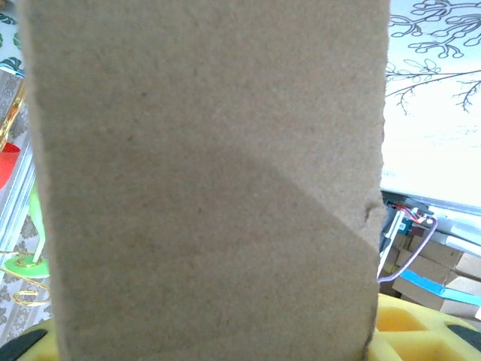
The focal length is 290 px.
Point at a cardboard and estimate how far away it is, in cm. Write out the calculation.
Pixel: (204, 181)
Edge pixels: (37, 180), (379, 180)
Span in pixels = 379 - 37 = 342 px
Actual span ≈ 6.0 cm
Distance from the camera = focal length * actual span / span in pixels = 290 * 6.0 / 342 = 5.1 cm
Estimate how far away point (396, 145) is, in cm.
21.8
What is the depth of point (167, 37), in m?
0.04
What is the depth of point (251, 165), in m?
0.05
